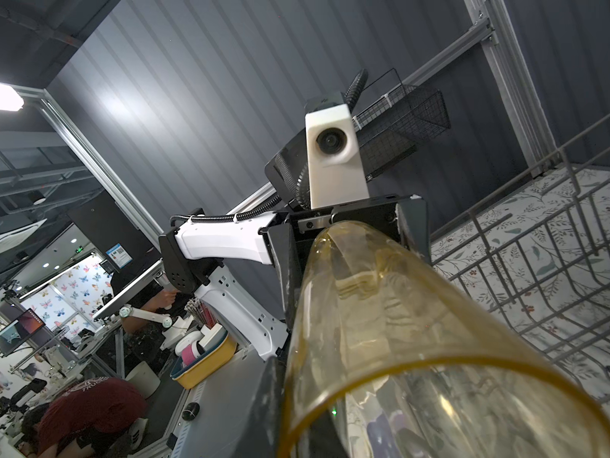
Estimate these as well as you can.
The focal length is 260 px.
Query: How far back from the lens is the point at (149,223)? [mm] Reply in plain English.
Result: Measured from the camera, the point at (149,223) is 747 millimetres away.
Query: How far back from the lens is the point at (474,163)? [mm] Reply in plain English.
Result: Measured from the camera, the point at (474,163) is 749 millimetres away.
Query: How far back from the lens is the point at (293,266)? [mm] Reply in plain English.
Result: Measured from the camera, the point at (293,266) is 178 millimetres away.
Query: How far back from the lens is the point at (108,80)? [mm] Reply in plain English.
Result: Measured from the camera, the point at (108,80) is 631 millimetres away.
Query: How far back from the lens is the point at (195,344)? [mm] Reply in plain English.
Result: Measured from the camera, the point at (195,344) is 860 millimetres away.
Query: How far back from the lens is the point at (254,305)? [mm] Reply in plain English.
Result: Measured from the camera, the point at (254,305) is 512 millimetres away.
